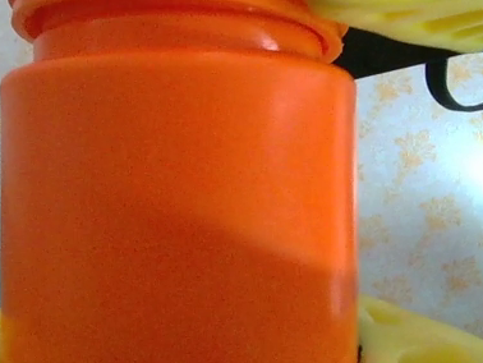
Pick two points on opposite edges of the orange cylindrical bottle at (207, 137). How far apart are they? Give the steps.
Physical span ≈ 4.3 cm
Opposite edges: (3, 137), (353, 137)
Span in pixels = 353 − 3 = 350 px
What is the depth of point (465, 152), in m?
0.639
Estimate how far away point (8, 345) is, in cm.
6.2
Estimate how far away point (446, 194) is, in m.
0.650
